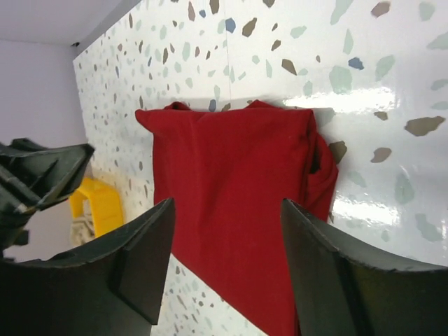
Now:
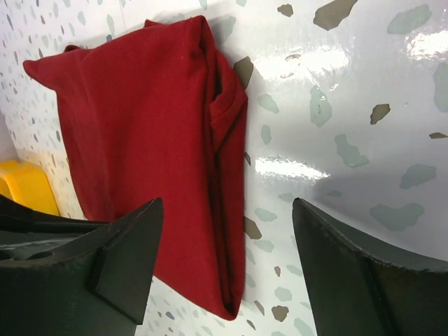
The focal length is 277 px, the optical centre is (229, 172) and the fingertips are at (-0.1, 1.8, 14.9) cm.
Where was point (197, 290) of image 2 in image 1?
[270, 322]
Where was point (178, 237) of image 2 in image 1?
[260, 274]
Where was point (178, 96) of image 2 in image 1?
[280, 164]
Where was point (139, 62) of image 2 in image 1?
[248, 132]
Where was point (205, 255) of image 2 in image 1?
[284, 293]
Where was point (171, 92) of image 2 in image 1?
[274, 159]
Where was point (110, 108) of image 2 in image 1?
[213, 160]
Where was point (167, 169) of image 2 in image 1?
[259, 216]
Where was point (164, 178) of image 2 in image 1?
[255, 223]
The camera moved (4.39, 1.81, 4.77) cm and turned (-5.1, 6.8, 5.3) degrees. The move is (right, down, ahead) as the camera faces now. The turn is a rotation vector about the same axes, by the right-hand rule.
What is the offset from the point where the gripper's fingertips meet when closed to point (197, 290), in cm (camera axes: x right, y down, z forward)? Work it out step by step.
Match in image 1: (270, 322)
Lens distortion: small
Corrected for the turn = (270, 322) rotated by (5.1, -6.8, -5.3) degrees = (248, 287)
Parallax in x = 248 - 197 = 51 px
Pixels from centre = 248 - 229 = 19 px
Depth = (focal length × move right - pixels from centre × move ahead) / parallax = (277 × 4.39 - 19 × 4.77) / 51 = (1216.03 - 90.63) / 51 = 1125.4 / 51 = 22.1 cm
Right of the camera = (x - centre x) × depth / focal length = (197 - 229) × 22.1 / 277 = -2.6 cm
Down from the camera = (y - centre y) × depth / focal length = (290 - 172) × 22.1 / 277 = 9.4 cm
From the fingertips = (right, down, depth) - fingertips = (-2.6, 9.4, 22.1) - (-0.1, 1.8, 14.9) = (-2.5, 7.6, 7.2) cm
Would closing now pinch that exact spot? no
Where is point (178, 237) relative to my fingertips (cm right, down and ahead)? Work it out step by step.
Match in image 1: (260, 274)
Lens distortion: small
Corrected for the turn = (260, 274) rotated by (5.1, -6.8, -5.3) degrees = (234, 244)
Parallax in x = 234 - 178 = 56 px
Pixels from centre = 234 - 229 = 5 px
Depth = (focal length × move right - pixels from centre × move ahead) / parallax = (277 × 4.39 - 5 × 4.77) / 56 = (1216.03 - 23.85) / 56 = 1192.18 / 56 = 21.3 cm
Right of the camera = (x - centre x) × depth / focal length = (178 - 229) × 21.3 / 277 = -3.9 cm
Down from the camera = (y - centre y) × depth / focal length = (237 - 172) × 21.3 / 277 = 5.0 cm
From the fingertips = (right, down, depth) - fingertips = (-3.9, 5.0, 21.3) - (-0.1, 1.8, 14.9) = (-3.8, 3.2, 6.4) cm
Would closing now pinch that exact spot? no
